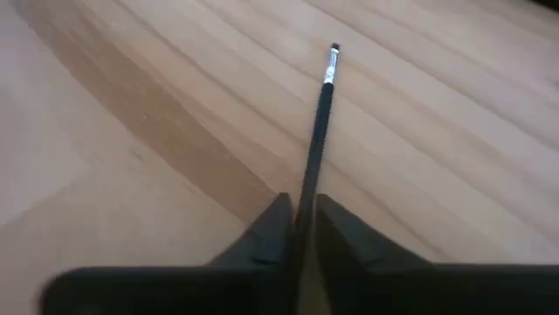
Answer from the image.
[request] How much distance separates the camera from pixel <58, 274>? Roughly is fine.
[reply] 0.08 m
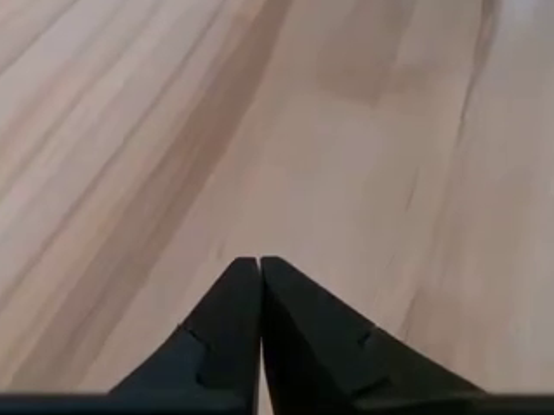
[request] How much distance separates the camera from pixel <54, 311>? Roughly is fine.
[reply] 0.23 m
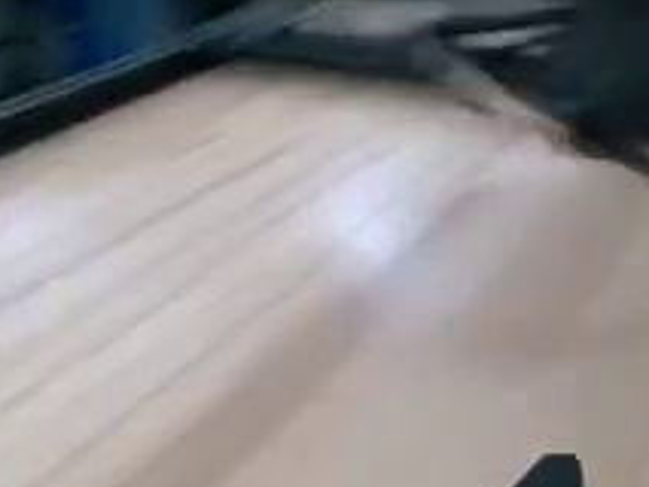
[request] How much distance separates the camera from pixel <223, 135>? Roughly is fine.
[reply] 0.58 m
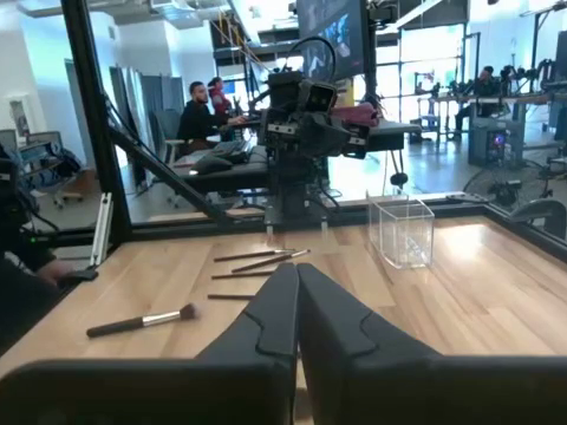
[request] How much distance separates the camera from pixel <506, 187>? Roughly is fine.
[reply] 3.02 m
